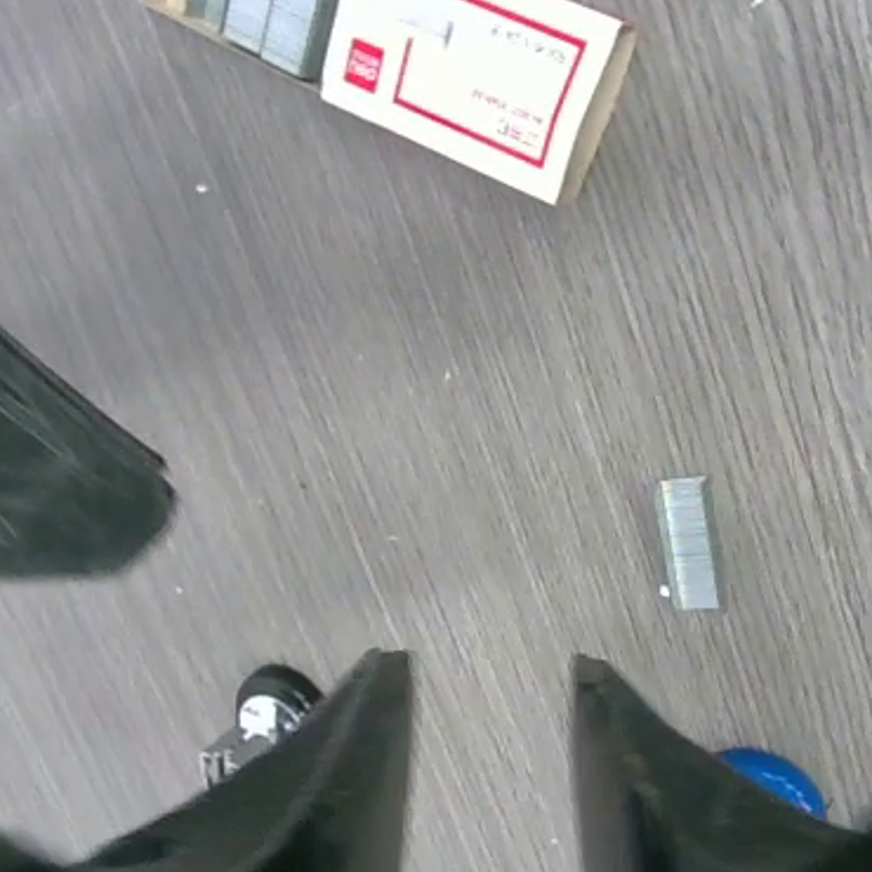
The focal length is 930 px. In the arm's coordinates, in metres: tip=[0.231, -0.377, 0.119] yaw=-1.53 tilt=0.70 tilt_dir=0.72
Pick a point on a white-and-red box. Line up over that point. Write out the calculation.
White-and-red box: pixel (503, 78)
Spot straight below the gripper: (678, 512)
Offset right in the image ≈ -0.039 m
Offset up in the image ≈ 0.099 m
Image right, in the arm's axes = (cos(yaw), sin(yaw)) = (cos(-1.53), sin(-1.53)) = (0.041, -0.999)
Image up, in the arm's axes = (-sin(yaw), cos(yaw)) = (0.999, 0.041)
Move = offset right × image right + offset up × image up = -0.039 × (0.041, -0.999) + 0.099 × (0.999, 0.041) = (0.097, 0.043) m
New position = tip + move = (0.231, -0.377) + (0.097, 0.043) = (0.328, -0.334) m
Distance to move = √(0.097² + 0.043²) = 0.106 m
Lined up already (within 0.02 m)? 0.106 ≥ 0.02, so no
